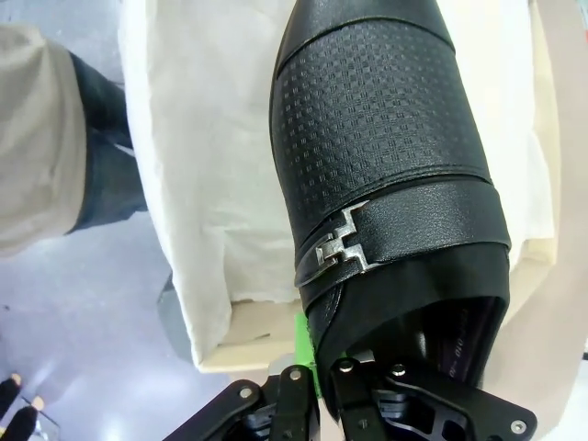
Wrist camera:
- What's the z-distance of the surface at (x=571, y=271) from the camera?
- Estimated at 14.9 in.
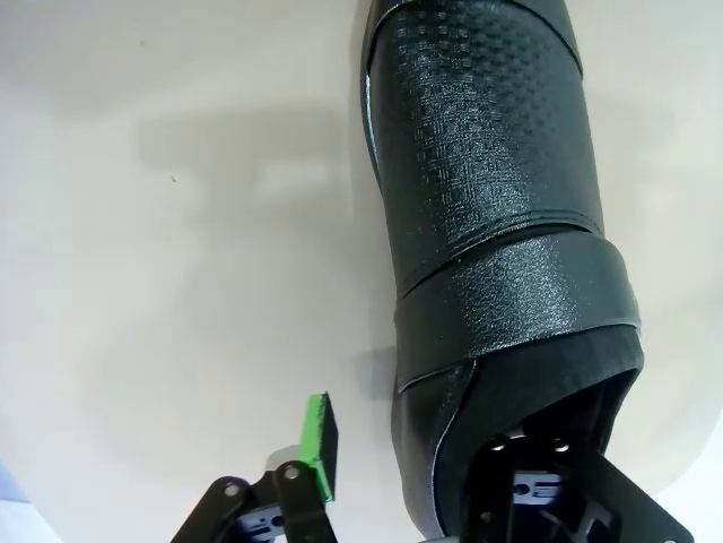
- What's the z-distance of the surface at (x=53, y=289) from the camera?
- Estimated at 5.4 in.
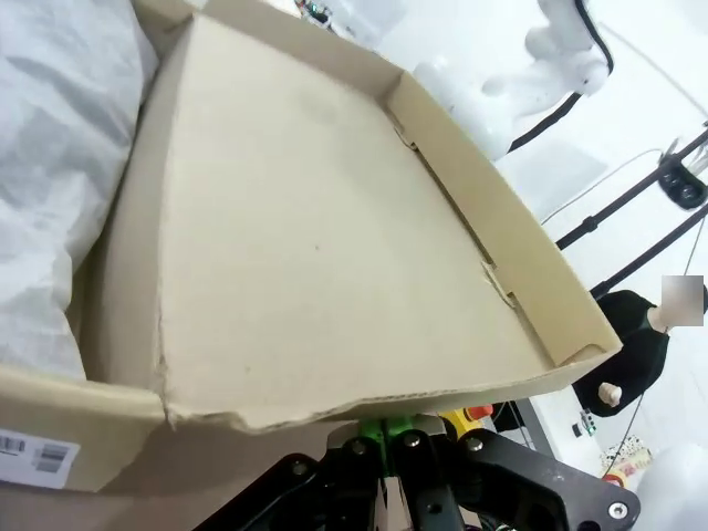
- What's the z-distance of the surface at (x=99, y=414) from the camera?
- Estimated at 2.9 in.
